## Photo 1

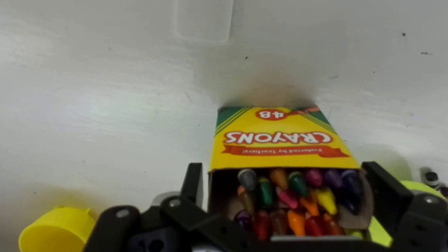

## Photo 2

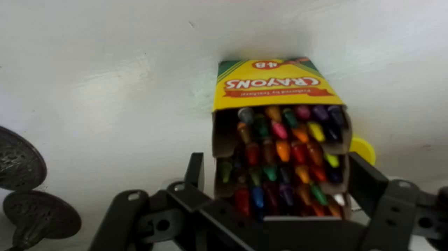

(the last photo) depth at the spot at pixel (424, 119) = 9.3 inches.
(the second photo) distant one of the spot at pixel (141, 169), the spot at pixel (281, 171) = The spot at pixel (141, 169).
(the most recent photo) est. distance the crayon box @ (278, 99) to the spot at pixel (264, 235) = 3.5 inches.
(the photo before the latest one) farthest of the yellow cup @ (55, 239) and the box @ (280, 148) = The yellow cup.
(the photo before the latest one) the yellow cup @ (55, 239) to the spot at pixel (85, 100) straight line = 4.8 inches.
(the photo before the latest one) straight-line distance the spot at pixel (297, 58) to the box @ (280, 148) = 2.8 inches.
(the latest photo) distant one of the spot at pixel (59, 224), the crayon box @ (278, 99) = The spot at pixel (59, 224).
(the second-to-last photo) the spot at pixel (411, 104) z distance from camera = 8.0 inches.
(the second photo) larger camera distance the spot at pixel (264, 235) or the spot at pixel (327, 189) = The spot at pixel (327, 189).
